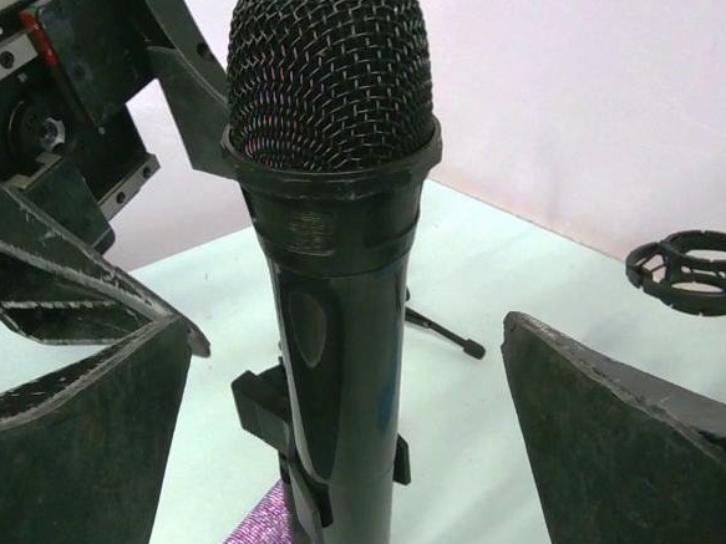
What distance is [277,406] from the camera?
22.2 cm

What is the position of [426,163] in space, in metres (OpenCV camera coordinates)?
(0.013, -0.023, 0.113)

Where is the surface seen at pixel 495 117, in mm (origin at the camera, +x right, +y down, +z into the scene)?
(196, -230, 800)

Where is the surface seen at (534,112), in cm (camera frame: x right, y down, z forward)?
(23.7, -22.1, 74.2)

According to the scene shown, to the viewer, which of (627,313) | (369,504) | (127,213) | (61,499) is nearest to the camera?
(61,499)

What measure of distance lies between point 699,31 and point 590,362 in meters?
0.60

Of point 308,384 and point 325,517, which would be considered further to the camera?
point 325,517

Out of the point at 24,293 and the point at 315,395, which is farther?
the point at 24,293

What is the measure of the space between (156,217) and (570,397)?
76.3 cm

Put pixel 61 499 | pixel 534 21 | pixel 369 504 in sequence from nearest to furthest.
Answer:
1. pixel 61 499
2. pixel 369 504
3. pixel 534 21

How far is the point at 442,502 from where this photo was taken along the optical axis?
429mm

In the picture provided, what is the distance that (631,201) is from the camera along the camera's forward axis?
681mm

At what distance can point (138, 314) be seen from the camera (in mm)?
191

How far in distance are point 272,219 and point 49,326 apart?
141mm

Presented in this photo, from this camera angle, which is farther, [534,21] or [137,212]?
[137,212]

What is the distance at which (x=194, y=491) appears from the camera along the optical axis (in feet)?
1.46

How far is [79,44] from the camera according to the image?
0.20m

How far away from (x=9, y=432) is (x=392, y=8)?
0.09 meters

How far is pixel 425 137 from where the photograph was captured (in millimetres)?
114

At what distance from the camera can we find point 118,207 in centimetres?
25.2

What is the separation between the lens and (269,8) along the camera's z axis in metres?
0.10

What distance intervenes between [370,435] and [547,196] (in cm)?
68.7

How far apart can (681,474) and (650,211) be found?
2.231 ft
